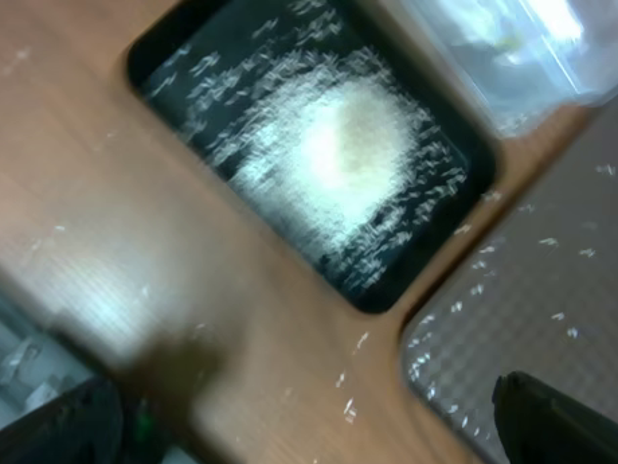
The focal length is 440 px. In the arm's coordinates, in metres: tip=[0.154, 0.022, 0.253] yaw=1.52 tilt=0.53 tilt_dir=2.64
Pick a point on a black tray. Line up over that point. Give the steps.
Black tray: at (225, 27)
Where the gripper would land: (221, 287)
Offset right in the image ≈ -0.002 m
Offset up in the image ≈ 0.207 m
Image right, in the arm's axes = (cos(yaw), sin(yaw)) = (cos(1.52), sin(1.52)) = (0.051, 0.999)
Image up, in the arm's axes = (-sin(yaw), cos(yaw)) = (-0.999, 0.051)
Move = offset right * image right + offset up * image up = -0.002 * (0.051, 0.999) + 0.207 * (-0.999, 0.051) = (-0.207, 0.009) m
Goal = tip + move = (0.154, 0.022) + (-0.207, 0.009) = (-0.053, 0.031) m
Distance to move = sqrt((-0.207)^2 + 0.009^2) = 0.207 m
Already lined up (within 0.02 m)? 0.207 >= 0.02, so no
